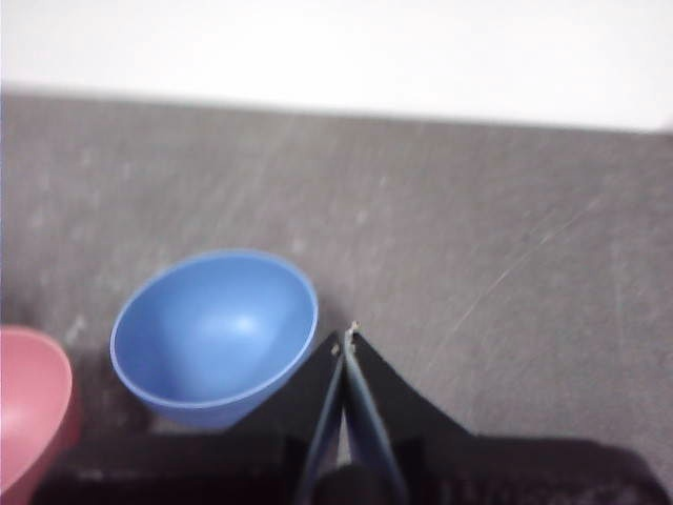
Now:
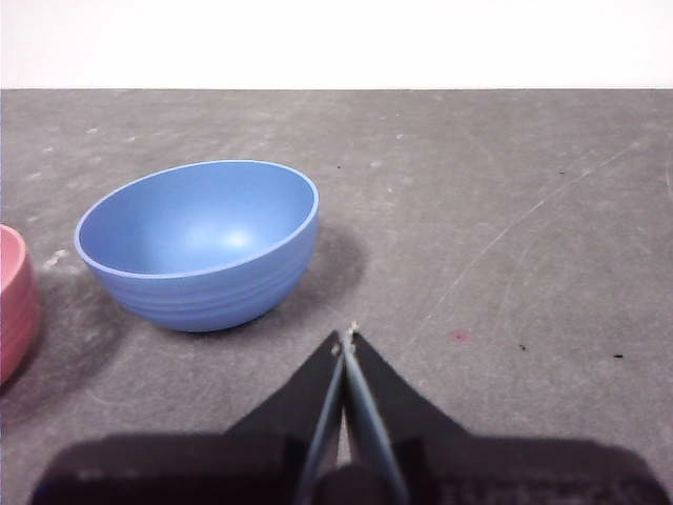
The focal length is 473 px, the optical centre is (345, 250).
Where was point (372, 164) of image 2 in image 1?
[358, 218]
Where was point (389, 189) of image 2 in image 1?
[374, 251]
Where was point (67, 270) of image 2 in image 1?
[89, 344]
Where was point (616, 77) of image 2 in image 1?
[584, 115]
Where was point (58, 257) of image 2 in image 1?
[78, 327]
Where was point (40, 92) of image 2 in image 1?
[22, 98]
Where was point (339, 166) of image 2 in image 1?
[327, 220]
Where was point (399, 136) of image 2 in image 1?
[381, 181]
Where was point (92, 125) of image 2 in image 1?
[83, 152]
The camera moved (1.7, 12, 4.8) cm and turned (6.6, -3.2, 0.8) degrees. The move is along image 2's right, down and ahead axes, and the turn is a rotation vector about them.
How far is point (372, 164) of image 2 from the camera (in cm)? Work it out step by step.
Match in image 1: (358, 218)
Lens distortion: small
Without the rotation = (358, 218) rotated by (-6.6, 3.2, -0.8) degrees = (384, 272)
Shift in y = 272 - 164 = 108 px
Pixels from centre = 272 - 250 = 22 px
Depth = (focal length * move down - pixels from centre * move ahead) / shift = (473 * 12 - 22 * 4.8) / 108 = (5676 - 105.6) / 108 = 5570.4 / 108 = 51.6 cm
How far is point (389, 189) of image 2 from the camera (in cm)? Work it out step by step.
Match in image 1: (374, 251)
Lens distortion: small
Without the rotation = (374, 251) rotated by (-6.6, 3.2, -0.8) degrees = (401, 305)
Shift in y = 305 - 189 = 116 px
Pixels from centre = 305 - 250 = 55 px
Depth = (focal length * move down - pixels from centre * move ahead) / shift = (473 * 12 - 55 * 4.8) / 116 = (5676 - 264) / 116 = 5412 / 116 = 46.7 cm
